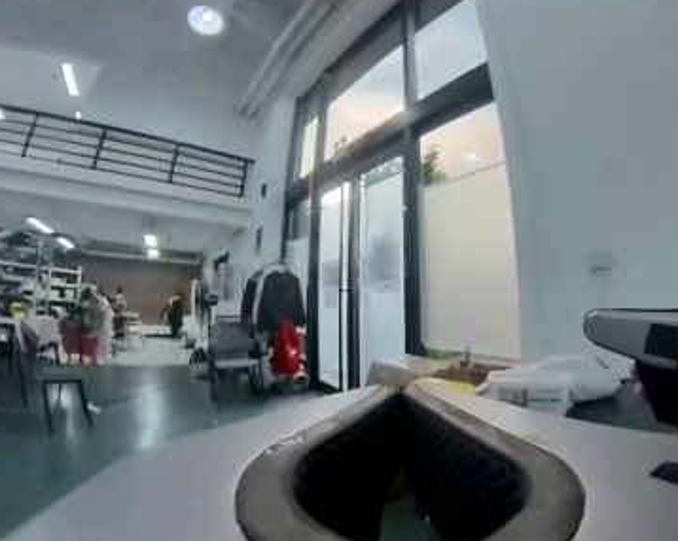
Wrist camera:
(1) Nearer to camera: the spot at (612, 314), or the spot at (192, 176)?
Solution: The spot at (612, 314).
(2) Check whether the spot at (341, 220) lies at a greater depth than the spot at (404, 174). (yes/no)
Solution: Yes.
(3) Find the distance between the spot at (192, 176) and the spot at (423, 341). Use feet.
Solution: 14.9 feet.
(4) distance camera the spot at (165, 436)
Use feet.
Solution: 6.7 feet.
(5) How far is the spot at (165, 436) located from the spot at (341, 220) in feet?
Solution: 8.2 feet.
(6) Could you estimate how far the spot at (423, 341) is from the camera in feet?
Solution: 6.7 feet.
(7) distance camera the spot at (273, 375)
Use feet.
Solution: 10.1 feet.
